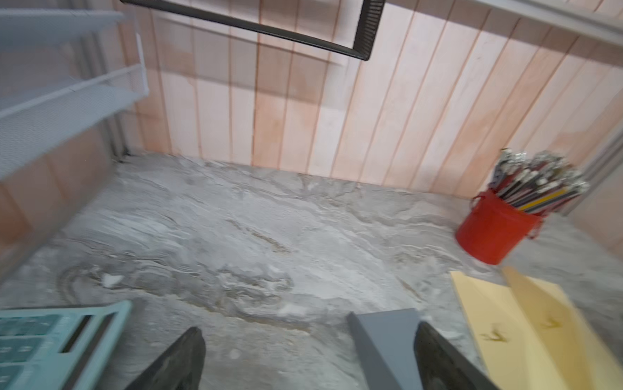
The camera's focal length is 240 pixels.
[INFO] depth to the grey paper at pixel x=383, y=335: 27.9 cm.
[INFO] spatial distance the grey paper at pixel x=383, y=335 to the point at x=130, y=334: 27.9 cm.
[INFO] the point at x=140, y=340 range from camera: 24.2 cm.
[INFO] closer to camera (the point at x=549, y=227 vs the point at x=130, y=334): The point at x=130, y=334.
